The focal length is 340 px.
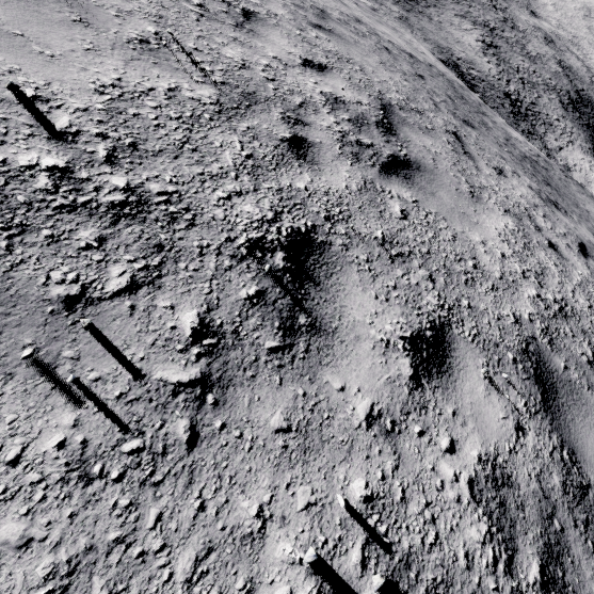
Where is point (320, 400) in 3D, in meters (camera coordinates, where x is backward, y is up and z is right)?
(-1.63, -0.50, 0.11)

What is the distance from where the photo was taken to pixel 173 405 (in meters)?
1.30

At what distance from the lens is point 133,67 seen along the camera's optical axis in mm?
2480

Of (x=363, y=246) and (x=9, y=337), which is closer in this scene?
(x=9, y=337)

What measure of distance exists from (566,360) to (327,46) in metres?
5.45

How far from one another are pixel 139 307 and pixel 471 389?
2032 millimetres

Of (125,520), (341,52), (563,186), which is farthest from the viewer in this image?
(563,186)

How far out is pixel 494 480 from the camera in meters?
1.86

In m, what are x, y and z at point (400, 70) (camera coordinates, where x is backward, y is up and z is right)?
(-7.73, 4.97, 2.28)

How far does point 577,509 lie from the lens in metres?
2.03

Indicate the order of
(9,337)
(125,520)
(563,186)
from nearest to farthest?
1. (125,520)
2. (9,337)
3. (563,186)

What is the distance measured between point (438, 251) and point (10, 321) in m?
2.99

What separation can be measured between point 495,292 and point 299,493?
265 cm

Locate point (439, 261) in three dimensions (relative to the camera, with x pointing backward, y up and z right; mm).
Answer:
(-2965, 296, 1225)

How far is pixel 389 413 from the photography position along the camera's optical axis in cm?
179

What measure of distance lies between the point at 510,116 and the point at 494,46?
28.7 metres

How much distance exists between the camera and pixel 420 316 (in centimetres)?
240

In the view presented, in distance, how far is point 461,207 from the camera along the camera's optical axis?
4.07 meters

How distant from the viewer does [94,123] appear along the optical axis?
76.5 inches

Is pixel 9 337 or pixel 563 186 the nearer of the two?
pixel 9 337

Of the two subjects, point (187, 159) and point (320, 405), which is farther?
point (187, 159)

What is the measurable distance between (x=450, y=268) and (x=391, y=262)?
73 cm

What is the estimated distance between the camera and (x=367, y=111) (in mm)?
4465
